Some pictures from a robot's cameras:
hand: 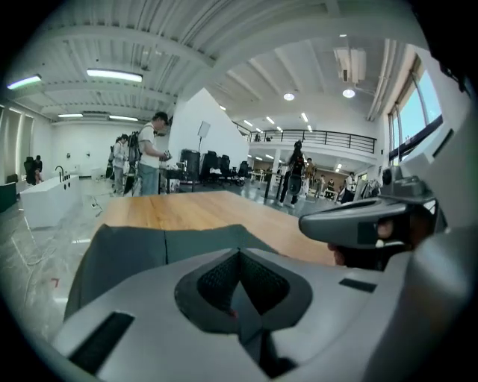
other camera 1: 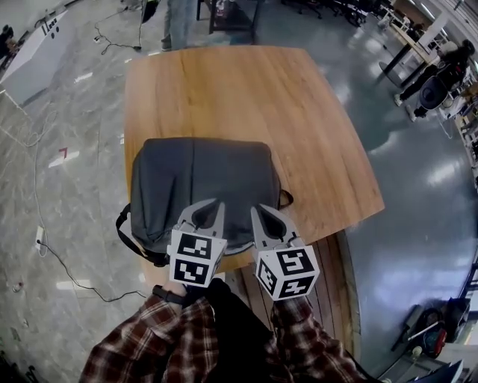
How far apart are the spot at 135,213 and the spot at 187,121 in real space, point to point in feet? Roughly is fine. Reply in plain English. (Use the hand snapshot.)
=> Around 12 feet, point to point.
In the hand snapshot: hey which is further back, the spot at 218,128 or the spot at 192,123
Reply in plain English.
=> The spot at 218,128 is deeper.
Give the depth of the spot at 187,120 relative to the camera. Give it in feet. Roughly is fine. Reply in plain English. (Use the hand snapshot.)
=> The spot at 187,120 sits about 10 feet away.
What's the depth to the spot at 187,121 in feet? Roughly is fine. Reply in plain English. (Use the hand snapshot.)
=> Approximately 10 feet.
